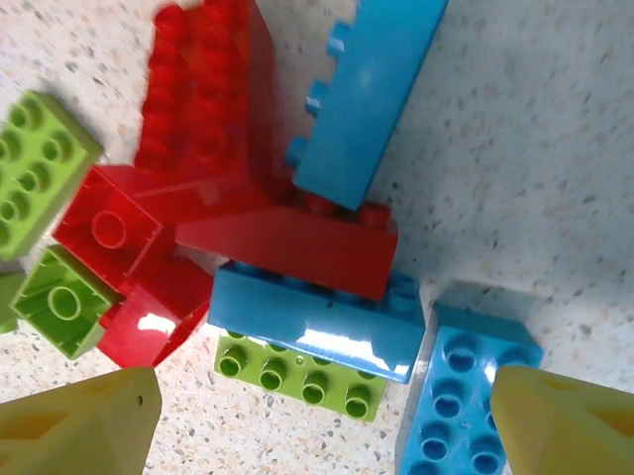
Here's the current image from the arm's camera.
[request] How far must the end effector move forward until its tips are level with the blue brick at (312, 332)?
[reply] 0.9in
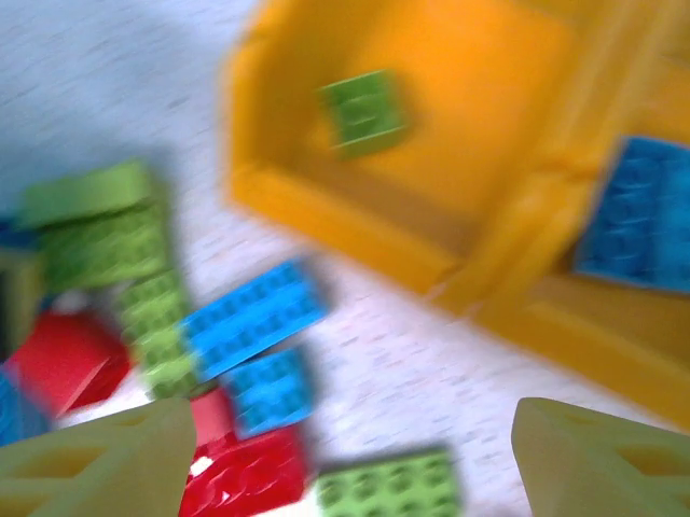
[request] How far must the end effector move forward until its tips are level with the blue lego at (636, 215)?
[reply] 4.0in
